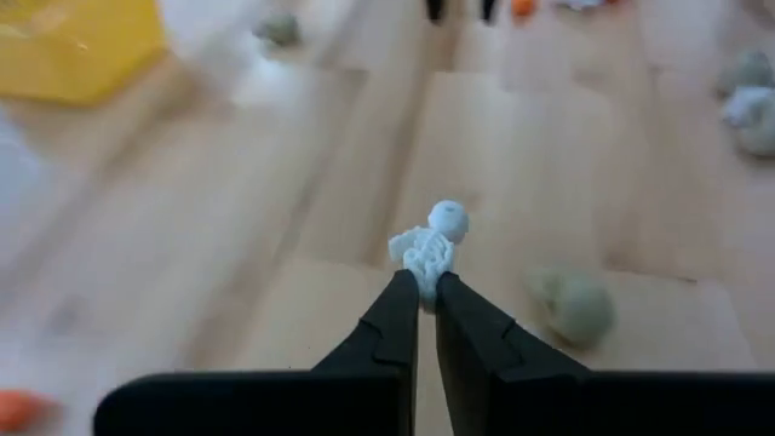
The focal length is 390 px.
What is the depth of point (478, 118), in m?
0.223
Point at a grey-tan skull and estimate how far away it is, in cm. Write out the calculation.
Location: (569, 305)
Edges: (544, 318), (607, 290)
Span in the image = √((607 - 544)² + (318 - 290)²) = 69 px
Real span ≈ 2.3 cm
Depth = focal length · real span / span in the image = 390 · 2.3 / 69 = 13.0 cm
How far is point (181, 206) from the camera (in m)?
0.198
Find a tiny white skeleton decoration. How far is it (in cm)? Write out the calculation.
Location: (430, 242)
Edges: (397, 235), (453, 261)
Span in the image = √((453 - 397)² + (261 - 235)²) = 62 px
Real span ≈ 1.8 cm
Depth = focal length · real span / span in the image = 390 · 1.8 / 62 = 11.3 cm
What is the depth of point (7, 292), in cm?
17.3
